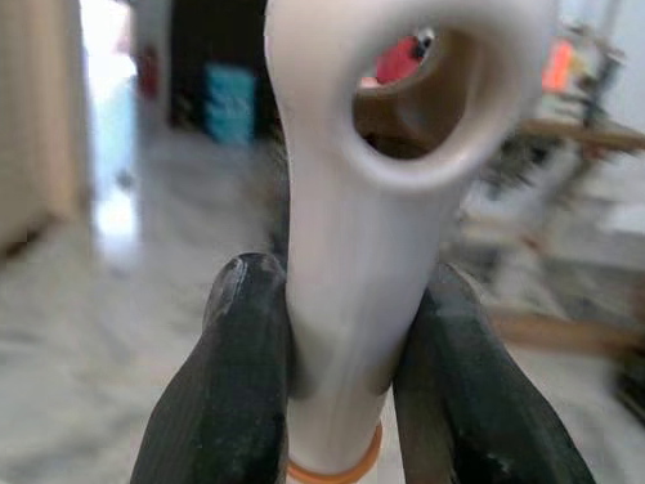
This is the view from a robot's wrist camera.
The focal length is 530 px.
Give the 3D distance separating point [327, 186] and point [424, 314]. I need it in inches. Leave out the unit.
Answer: 1.1
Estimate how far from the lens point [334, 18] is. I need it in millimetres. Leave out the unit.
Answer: 66
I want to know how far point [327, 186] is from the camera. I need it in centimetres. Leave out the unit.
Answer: 6.4
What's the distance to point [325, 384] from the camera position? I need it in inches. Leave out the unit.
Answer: 3.4
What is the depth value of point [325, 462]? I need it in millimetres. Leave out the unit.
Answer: 103
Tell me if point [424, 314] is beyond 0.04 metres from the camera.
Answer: Yep.
